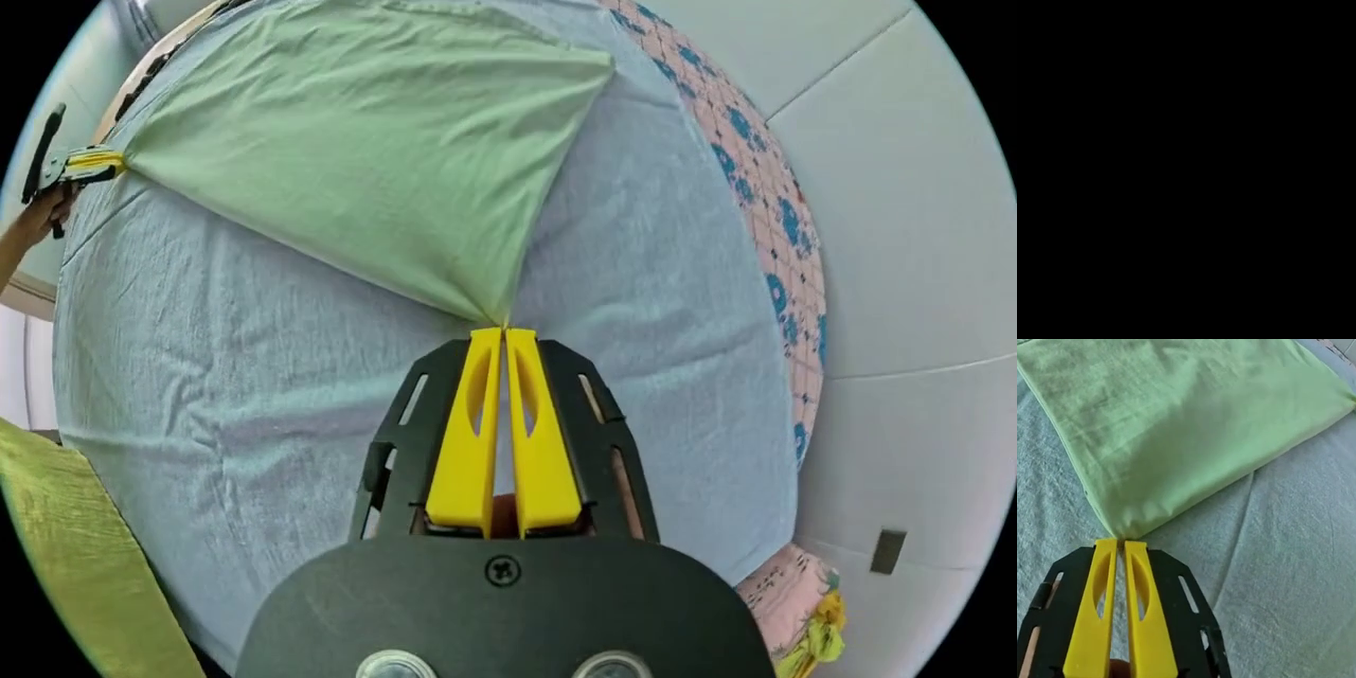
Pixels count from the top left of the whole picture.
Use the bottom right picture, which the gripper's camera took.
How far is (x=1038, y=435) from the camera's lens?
0.173m

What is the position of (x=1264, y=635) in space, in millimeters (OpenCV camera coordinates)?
(75, 104, 170)

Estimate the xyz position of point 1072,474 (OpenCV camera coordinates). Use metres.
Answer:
(-0.095, -0.033, 0.170)

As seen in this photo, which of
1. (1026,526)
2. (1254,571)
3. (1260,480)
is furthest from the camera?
(1260,480)

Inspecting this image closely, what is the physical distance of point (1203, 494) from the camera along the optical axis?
18.3 centimetres

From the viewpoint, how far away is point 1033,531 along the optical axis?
14.3 cm

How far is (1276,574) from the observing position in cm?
19.2

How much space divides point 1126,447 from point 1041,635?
14.6 centimetres

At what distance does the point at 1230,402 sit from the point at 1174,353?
99 mm

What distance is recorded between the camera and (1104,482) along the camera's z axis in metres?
0.150

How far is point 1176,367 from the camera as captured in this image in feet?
0.781

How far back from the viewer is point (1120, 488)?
0.505ft

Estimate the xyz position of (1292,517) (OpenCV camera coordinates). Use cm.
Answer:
(11.0, 0.6, 21.9)

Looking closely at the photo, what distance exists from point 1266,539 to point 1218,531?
0.050m

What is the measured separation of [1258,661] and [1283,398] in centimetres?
30.9

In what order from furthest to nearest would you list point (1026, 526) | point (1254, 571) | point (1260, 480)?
point (1260, 480), point (1254, 571), point (1026, 526)

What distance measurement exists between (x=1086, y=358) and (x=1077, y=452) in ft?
0.487

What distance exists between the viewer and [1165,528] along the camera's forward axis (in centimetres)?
17.4

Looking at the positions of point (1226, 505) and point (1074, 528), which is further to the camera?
point (1226, 505)

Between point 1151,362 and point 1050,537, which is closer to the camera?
point 1050,537

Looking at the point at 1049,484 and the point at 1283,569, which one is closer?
the point at 1049,484

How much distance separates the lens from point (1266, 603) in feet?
0.590

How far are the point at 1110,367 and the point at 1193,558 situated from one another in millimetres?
217
